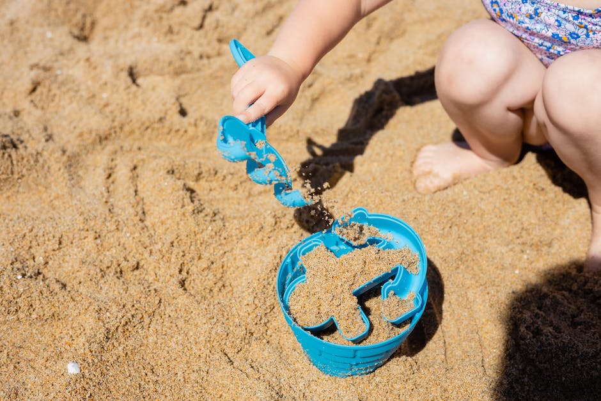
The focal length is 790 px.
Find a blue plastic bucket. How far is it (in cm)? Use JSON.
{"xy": [357, 352], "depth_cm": 77.1}
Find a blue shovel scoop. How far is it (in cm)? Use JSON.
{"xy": [256, 148], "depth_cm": 80.7}
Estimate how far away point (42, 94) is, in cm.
112.7
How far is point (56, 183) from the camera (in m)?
1.00
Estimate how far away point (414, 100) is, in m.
1.19
